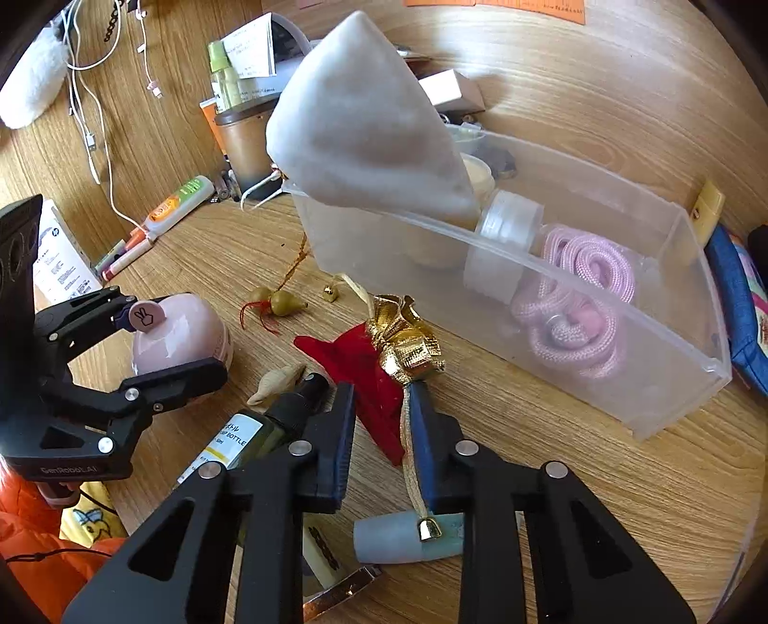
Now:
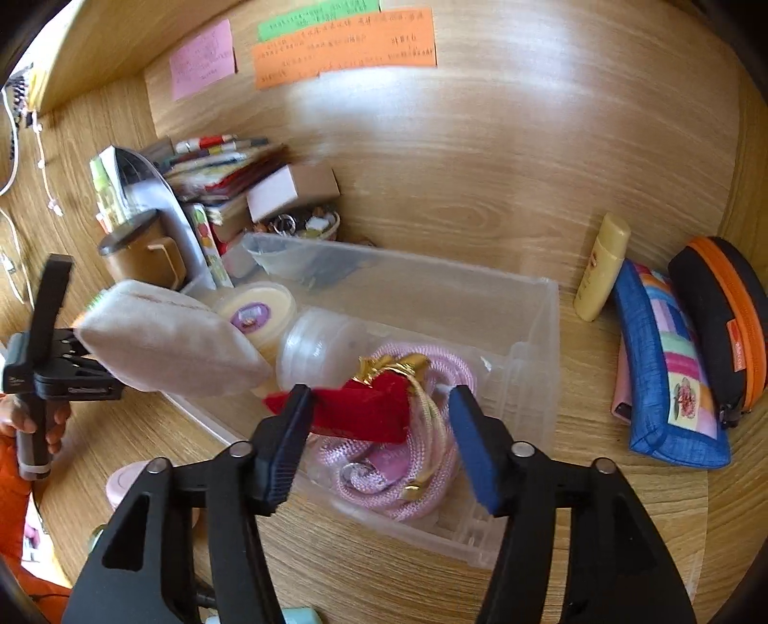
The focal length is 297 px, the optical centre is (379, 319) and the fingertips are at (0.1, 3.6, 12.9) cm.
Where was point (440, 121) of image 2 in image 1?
[584, 69]
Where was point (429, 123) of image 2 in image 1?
[574, 68]
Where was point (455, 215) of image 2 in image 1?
[587, 149]
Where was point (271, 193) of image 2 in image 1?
[430, 90]
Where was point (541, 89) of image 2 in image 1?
[666, 66]
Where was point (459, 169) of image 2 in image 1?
[596, 111]
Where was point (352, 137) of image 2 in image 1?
[499, 63]
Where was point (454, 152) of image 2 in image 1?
[593, 96]
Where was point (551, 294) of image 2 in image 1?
[682, 217]
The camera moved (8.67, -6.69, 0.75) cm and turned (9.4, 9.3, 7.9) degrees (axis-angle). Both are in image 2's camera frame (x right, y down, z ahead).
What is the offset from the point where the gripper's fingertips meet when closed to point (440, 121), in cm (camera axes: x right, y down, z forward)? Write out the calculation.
In image 1: (584, 69)
Lens distortion: too large to triangulate
Depth by eye: about 22.3 cm
Right of the camera: about 5.6 cm
Down from the camera: about -18.0 cm
Offset = (right, down, depth) - fingertips = (5.6, -18.0, 22.3) - (0.1, 3.6, 12.9) = (5.5, -21.6, 9.4) cm
Between the fingers? no
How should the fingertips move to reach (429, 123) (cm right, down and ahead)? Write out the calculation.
In image 1: (574, 68)
Lens distortion: too large to triangulate
Depth by eye: about 22.8 cm
Right of the camera: about 4.7 cm
Down from the camera: about -18.1 cm
Offset = (right, down, depth) - fingertips = (4.7, -18.1, 22.8) - (0.1, 3.6, 12.9) = (4.6, -21.7, 9.9) cm
Between the fingers? no
